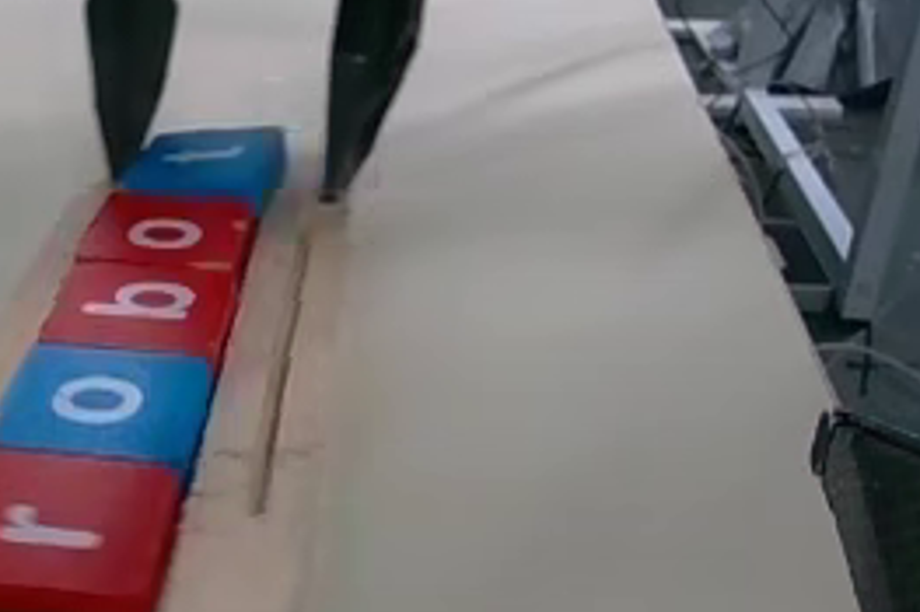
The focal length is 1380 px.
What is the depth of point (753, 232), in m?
0.297
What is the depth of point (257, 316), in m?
0.240
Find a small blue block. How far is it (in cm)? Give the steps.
Position in the image: (127, 407)
Endpoints: (8, 389), (205, 419)
Apparent size = sqrt((205 - 8)^2 + (419 - 389)^2) = 199 px
Real size ≈ 3.1 cm
Distance = focal length * real size / apparent size = 1380 * 3.1 / 199 = 21.5 cm
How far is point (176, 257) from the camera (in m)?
0.251
